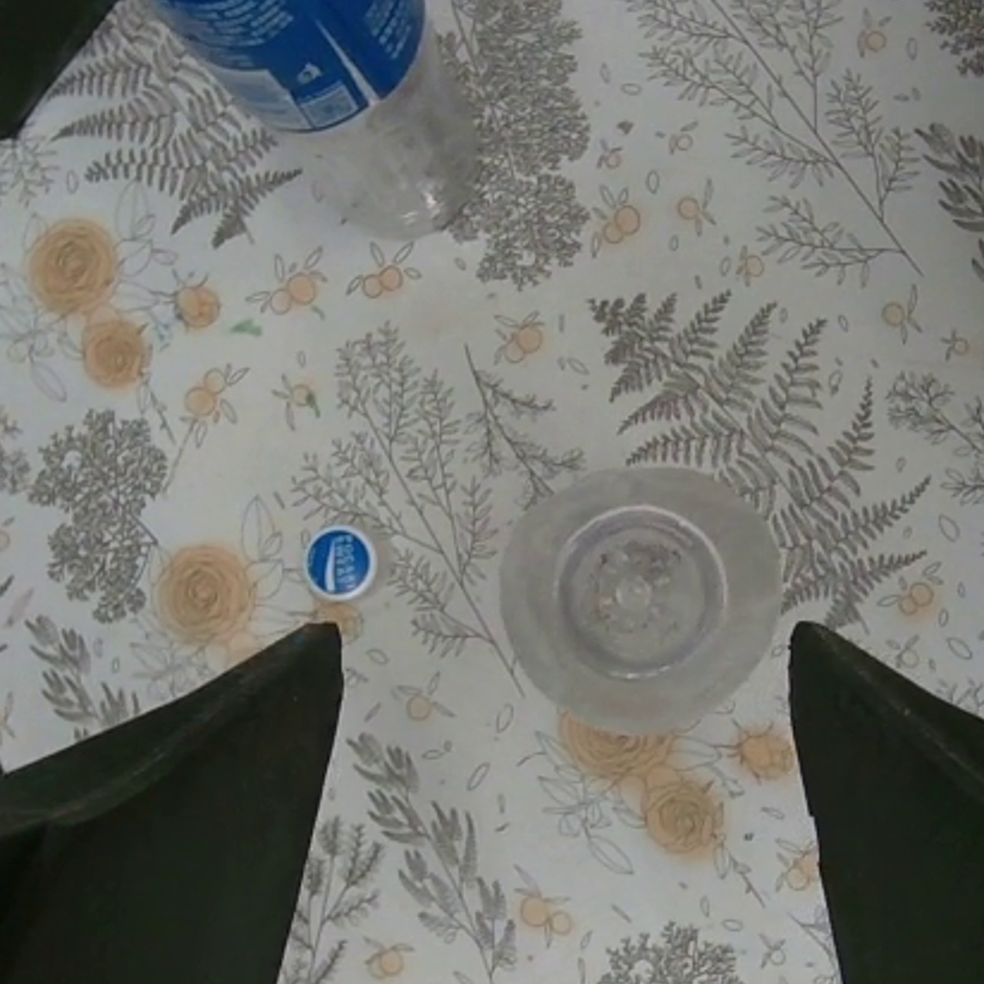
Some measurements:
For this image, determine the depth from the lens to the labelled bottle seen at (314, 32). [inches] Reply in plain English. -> The labelled bottle seen at (314, 32) sits 9.3 in from the camera.
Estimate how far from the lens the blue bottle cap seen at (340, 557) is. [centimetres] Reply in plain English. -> The camera sees the blue bottle cap seen at (340, 557) at a depth of 36.8 cm.
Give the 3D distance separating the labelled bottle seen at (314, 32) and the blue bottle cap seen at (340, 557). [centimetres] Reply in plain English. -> The Euclidean distance from the labelled bottle seen at (314, 32) to the blue bottle cap seen at (340, 557) measures 19.2 cm.
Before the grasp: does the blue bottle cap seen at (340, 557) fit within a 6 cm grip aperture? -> yes
